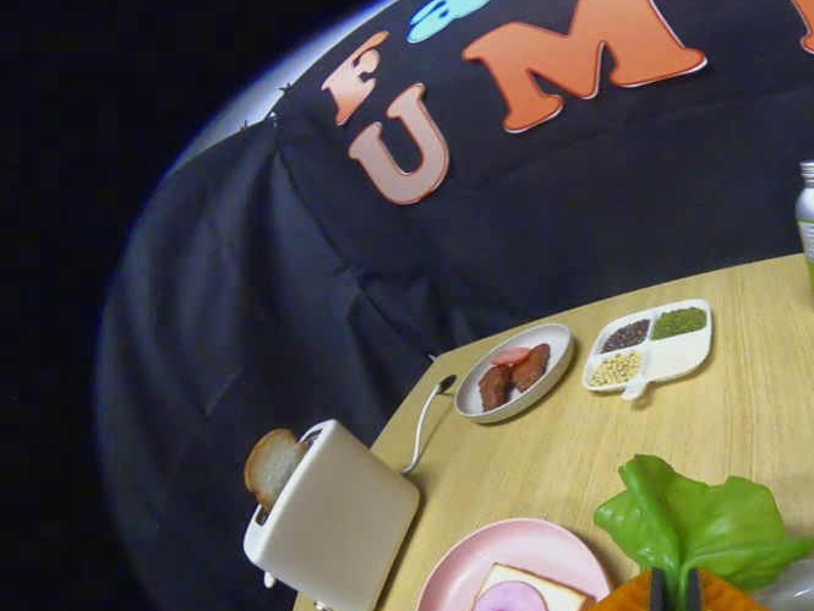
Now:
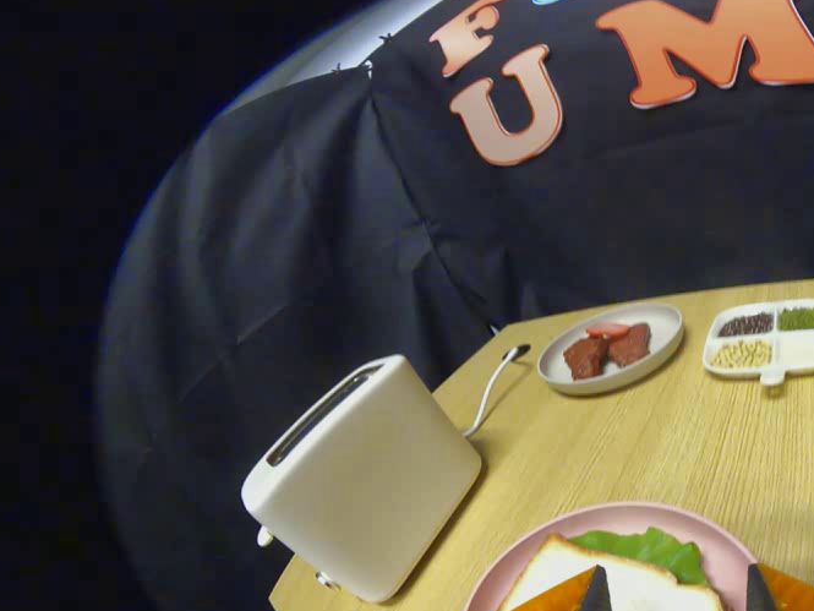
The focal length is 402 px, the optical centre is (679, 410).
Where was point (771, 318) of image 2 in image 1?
[648, 326]
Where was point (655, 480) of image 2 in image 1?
[542, 496]
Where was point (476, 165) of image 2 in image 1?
[383, 207]
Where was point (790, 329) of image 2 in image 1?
[661, 337]
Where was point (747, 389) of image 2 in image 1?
[620, 402]
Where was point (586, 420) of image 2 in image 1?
[496, 446]
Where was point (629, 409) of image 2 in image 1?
[527, 432]
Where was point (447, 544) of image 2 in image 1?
[405, 565]
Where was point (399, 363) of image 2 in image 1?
[334, 425]
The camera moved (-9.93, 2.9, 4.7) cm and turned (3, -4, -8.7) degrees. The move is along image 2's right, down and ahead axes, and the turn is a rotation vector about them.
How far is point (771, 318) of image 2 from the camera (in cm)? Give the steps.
In image 1: (648, 326)
Lens distortion: too large to triangulate
Estimated depth ≈ 46.7 cm
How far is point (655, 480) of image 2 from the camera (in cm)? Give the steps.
In image 1: (542, 496)
Lens distortion: too large to triangulate
Estimated depth ≈ 32.2 cm
